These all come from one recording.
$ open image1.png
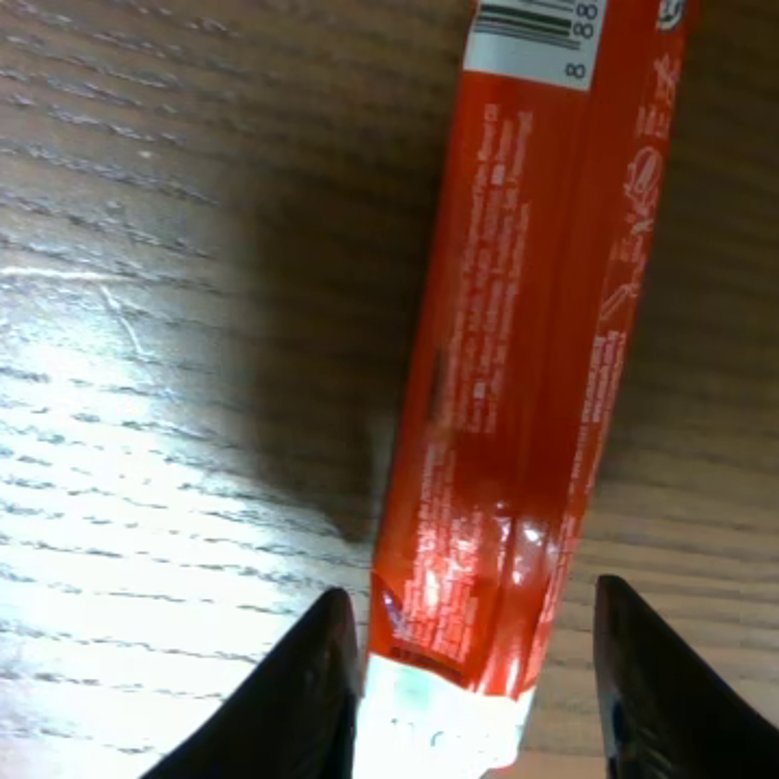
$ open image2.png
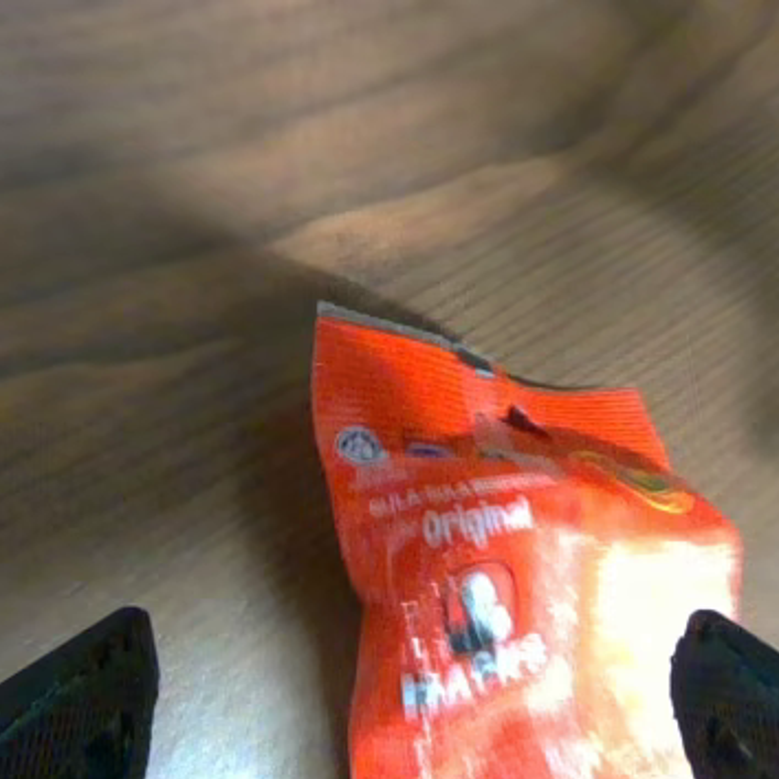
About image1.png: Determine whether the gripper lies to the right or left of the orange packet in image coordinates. Left.
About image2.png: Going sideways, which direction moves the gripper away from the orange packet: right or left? Left.
